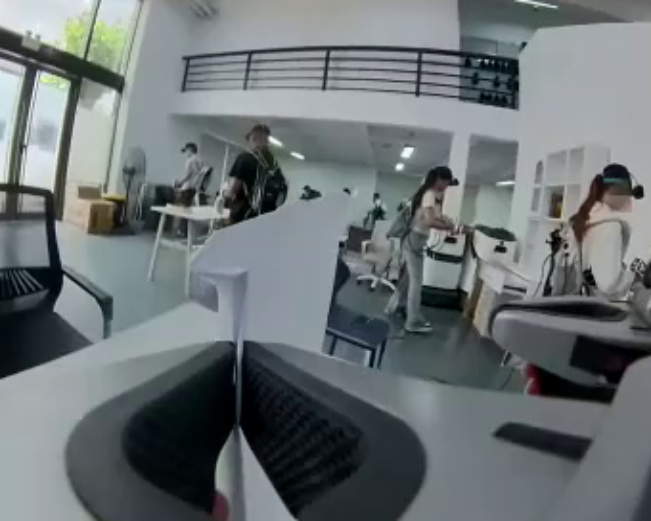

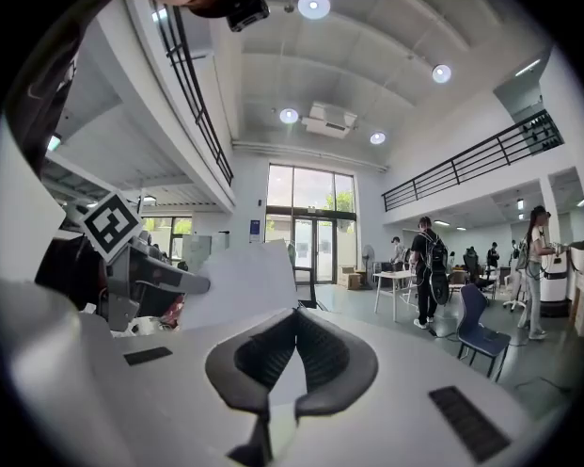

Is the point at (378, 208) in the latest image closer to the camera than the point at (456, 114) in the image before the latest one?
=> No
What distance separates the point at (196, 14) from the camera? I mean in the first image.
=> 4.88 m
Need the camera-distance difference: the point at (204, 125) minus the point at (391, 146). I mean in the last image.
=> -2.56 m
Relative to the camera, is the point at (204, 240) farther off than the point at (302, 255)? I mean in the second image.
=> No
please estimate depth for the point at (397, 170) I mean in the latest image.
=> 5.06 m
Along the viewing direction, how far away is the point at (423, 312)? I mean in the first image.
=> 3.93 m
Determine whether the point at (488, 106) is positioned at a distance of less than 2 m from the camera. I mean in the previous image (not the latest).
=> No
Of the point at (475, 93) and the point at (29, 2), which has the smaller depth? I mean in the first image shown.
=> The point at (29, 2)
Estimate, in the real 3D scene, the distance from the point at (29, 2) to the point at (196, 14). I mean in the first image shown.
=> 4.04 m
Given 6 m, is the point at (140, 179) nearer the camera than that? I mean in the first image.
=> Yes
